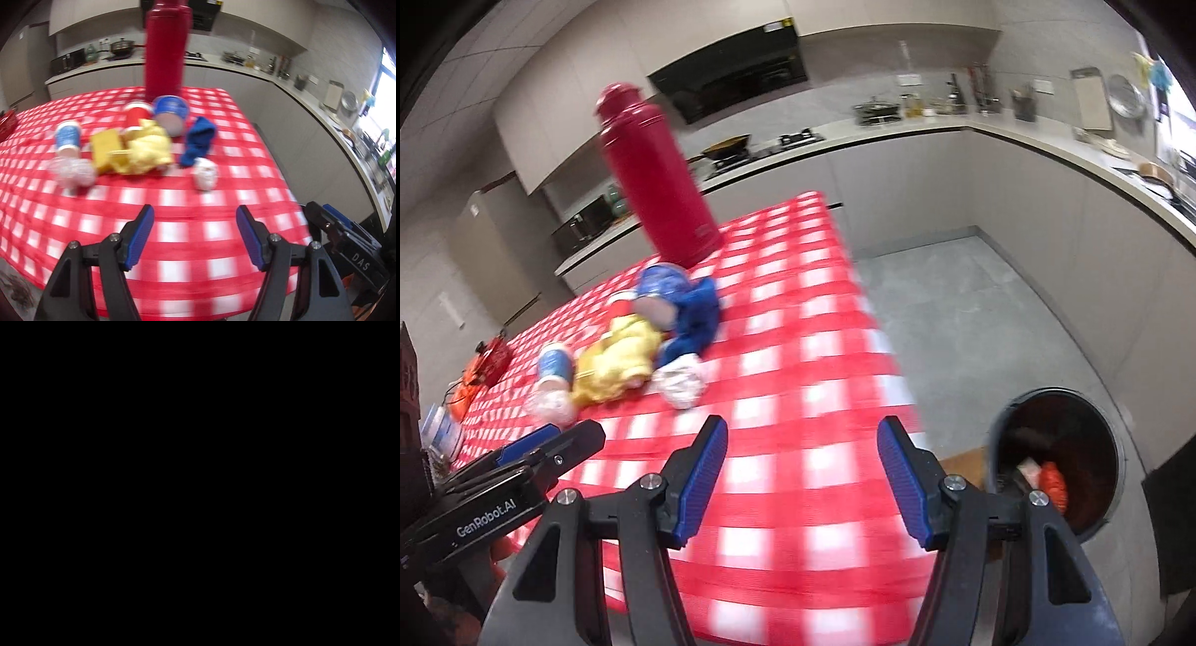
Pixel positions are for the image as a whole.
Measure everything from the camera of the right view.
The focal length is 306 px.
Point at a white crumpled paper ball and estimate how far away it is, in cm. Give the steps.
Position in the image: (680, 382)
Edges: (671, 361), (696, 405)
Apparent span = √((696 − 671)² + (405 − 361)²) = 51 px
Real span ≈ 4.6 cm
Depth = focal length × real span / apparent span = 306 × 4.6 / 51 = 27.6 cm
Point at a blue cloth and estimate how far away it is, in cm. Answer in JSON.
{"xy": [694, 318], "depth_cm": 30.3}
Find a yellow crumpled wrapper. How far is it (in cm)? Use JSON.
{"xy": [614, 363], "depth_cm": 29.4}
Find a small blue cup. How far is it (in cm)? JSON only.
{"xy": [555, 368], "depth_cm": 34.9}
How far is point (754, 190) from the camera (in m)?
1.549
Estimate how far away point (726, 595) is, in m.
0.142
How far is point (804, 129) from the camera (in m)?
1.745
